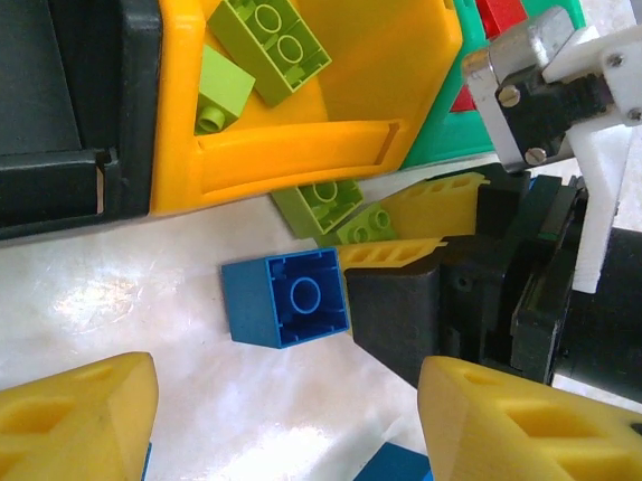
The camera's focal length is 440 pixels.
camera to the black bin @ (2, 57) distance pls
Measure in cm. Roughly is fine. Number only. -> 15
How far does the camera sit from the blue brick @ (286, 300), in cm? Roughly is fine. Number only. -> 16
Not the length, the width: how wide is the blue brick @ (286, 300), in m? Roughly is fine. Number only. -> 0.03
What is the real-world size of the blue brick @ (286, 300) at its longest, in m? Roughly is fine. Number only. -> 0.05
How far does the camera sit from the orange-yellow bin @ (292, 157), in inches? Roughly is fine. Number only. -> 7
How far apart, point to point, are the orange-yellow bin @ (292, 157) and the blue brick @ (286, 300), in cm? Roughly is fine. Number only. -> 5
